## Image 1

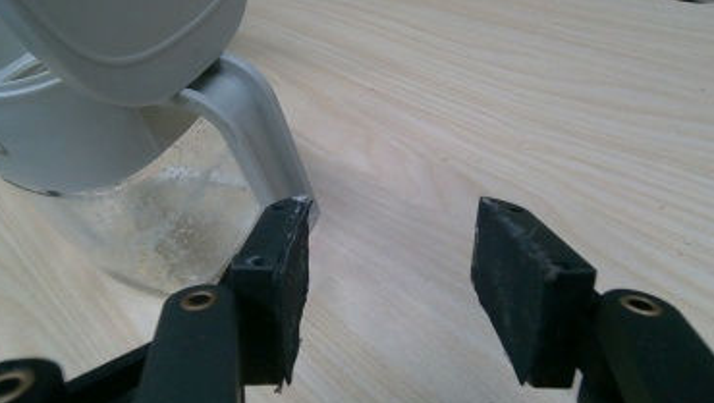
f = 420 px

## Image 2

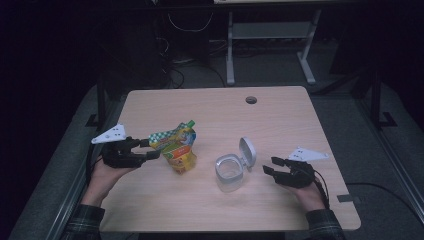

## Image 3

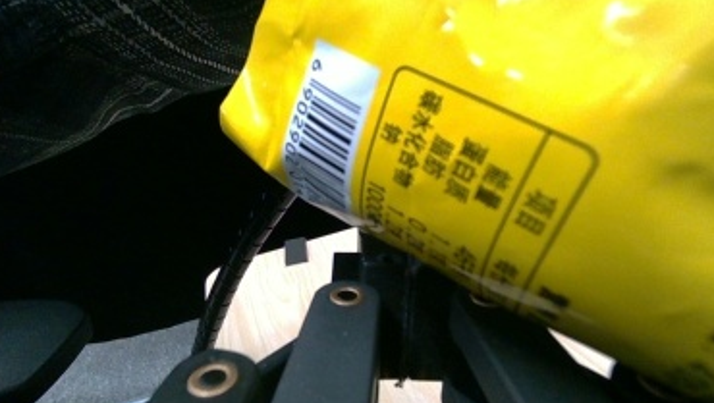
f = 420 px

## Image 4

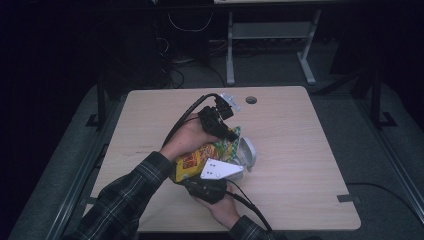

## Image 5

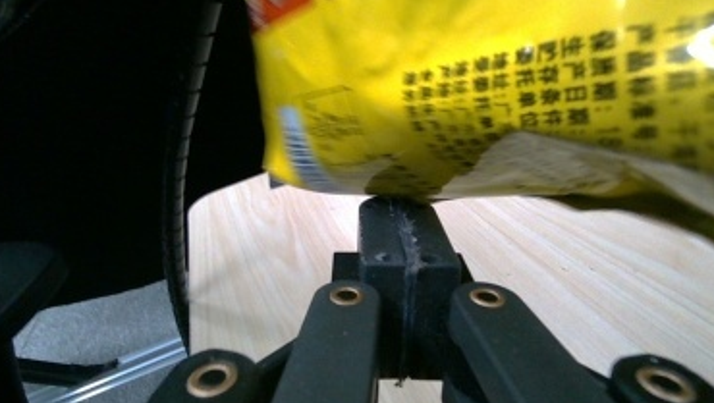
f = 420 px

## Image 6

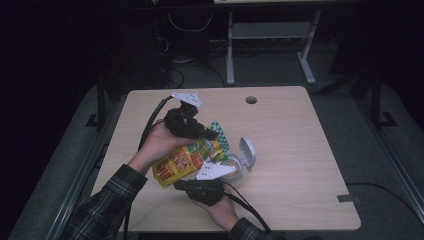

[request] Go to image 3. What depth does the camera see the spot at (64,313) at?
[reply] Around 28.4 cm.
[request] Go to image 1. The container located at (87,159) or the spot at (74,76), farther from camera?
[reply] The container located at (87,159).
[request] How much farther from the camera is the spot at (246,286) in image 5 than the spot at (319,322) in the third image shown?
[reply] 19.8 cm.
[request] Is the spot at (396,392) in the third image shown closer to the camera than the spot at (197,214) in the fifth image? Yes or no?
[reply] Yes.
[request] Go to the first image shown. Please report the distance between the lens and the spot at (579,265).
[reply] Around 7.1 cm.
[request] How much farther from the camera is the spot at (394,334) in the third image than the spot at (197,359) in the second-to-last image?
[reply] 2.5 cm.
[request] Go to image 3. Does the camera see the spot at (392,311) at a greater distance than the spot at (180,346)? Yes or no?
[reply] No.
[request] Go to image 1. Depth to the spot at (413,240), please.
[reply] Around 18.6 cm.
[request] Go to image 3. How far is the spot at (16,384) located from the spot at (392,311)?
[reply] Around 26.8 cm.
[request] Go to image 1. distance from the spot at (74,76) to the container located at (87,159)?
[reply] Around 4.2 cm.
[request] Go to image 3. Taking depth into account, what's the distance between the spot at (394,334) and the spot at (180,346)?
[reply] Around 135.9 cm.
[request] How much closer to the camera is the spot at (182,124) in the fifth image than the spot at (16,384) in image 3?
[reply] 10.7 cm.
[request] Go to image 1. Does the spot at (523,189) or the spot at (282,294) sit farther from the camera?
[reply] The spot at (523,189).
